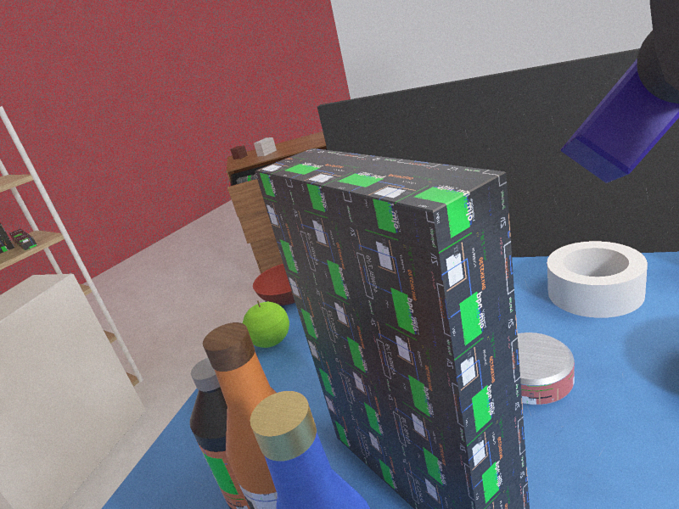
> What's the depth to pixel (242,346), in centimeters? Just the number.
30.6
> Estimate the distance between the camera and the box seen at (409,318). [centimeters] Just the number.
29.5
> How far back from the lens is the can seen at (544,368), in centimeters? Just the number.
49.4
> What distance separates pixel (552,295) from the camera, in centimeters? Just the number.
64.2
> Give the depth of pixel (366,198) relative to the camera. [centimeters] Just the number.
27.6
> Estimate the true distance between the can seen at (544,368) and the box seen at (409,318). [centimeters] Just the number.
27.2
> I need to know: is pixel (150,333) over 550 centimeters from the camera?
No
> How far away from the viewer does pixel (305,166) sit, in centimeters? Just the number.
36.3
